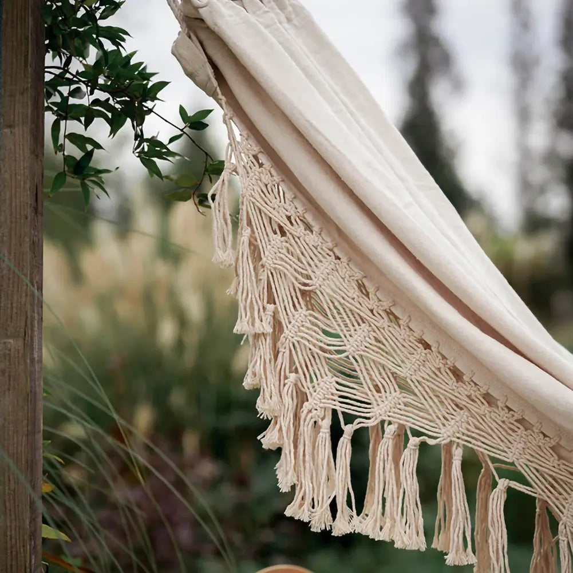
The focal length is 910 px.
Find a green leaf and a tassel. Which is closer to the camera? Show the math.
Green leaf: at (82, 141), depth ≈ 96.4 cm
Tassel: at (459, 516), depth ≈ 85.4 cm
Compare the depths: 85.4 < 96.4
Closer to the camera: tassel
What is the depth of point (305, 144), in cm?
89.8
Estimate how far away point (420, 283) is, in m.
0.85
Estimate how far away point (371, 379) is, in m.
0.88
